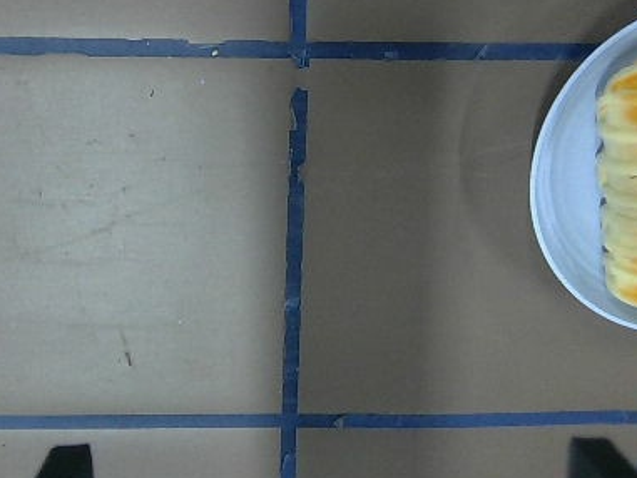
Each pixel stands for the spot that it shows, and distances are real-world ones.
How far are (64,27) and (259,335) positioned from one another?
8.68 inches

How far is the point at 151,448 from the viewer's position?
0.51 metres

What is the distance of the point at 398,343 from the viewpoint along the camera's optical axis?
505 mm

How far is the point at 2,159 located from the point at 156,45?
0.11m

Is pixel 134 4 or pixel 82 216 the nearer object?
pixel 134 4

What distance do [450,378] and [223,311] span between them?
0.15m

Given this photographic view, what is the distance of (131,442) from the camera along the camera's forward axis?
510 millimetres

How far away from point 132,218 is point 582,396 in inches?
12.35

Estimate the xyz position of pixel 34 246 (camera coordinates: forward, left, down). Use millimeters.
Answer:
(460, 172, 5)

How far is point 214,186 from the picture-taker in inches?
18.05

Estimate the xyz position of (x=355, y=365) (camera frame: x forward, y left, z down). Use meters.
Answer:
(0.507, -0.023, 0.080)

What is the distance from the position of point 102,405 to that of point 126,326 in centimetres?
5.8

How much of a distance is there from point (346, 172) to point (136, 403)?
0.661 feet

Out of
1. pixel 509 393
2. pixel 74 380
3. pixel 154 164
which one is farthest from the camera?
pixel 509 393

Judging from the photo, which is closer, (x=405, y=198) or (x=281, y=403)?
(x=405, y=198)

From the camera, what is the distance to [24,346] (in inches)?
18.94

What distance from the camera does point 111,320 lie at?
481mm

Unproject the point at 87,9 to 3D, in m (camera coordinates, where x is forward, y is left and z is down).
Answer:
(0.417, 0.128, -0.128)

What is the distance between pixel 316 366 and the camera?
19.87 inches

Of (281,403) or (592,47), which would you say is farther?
(281,403)

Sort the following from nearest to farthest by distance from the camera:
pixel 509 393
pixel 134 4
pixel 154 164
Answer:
pixel 134 4
pixel 154 164
pixel 509 393

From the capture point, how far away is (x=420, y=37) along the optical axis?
17.37 inches

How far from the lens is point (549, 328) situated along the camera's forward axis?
1.676 ft
